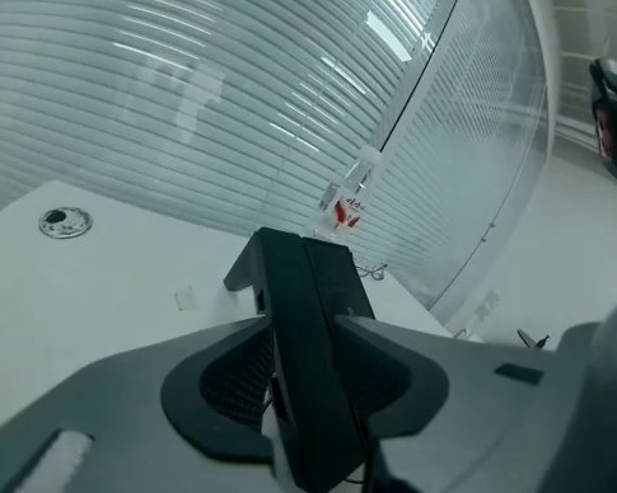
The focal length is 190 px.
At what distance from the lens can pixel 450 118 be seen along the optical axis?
394mm

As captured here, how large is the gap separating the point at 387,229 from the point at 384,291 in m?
0.186

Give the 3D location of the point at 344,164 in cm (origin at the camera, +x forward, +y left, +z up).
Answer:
(37.1, -7.5, 16.9)

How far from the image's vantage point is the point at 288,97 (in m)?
0.256

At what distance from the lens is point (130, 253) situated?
0.184 m

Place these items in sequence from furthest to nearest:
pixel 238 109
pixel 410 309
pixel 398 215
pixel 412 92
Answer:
pixel 398 215 → pixel 410 309 → pixel 412 92 → pixel 238 109

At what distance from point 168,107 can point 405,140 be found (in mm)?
479

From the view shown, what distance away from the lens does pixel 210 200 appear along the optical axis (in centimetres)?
30.9

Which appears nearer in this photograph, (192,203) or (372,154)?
(372,154)

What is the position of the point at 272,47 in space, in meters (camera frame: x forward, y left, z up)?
(0.198, 0.051, 0.298)

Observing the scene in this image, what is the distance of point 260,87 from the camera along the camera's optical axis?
23.1cm

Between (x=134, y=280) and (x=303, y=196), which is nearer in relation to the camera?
(x=134, y=280)

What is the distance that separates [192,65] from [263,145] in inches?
6.63

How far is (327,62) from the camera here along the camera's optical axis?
9.42 inches

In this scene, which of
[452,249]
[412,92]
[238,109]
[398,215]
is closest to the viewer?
[238,109]

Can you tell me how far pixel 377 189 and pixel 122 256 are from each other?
0.497 meters

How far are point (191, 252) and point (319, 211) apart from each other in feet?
0.645

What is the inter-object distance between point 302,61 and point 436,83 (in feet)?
1.167

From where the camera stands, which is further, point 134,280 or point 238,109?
point 238,109

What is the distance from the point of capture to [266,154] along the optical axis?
0.992 feet

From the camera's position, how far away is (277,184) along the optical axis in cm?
34.4

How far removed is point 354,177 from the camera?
0.256 meters

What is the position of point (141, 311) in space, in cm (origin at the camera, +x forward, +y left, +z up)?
(15.0, 16.3, -6.9)
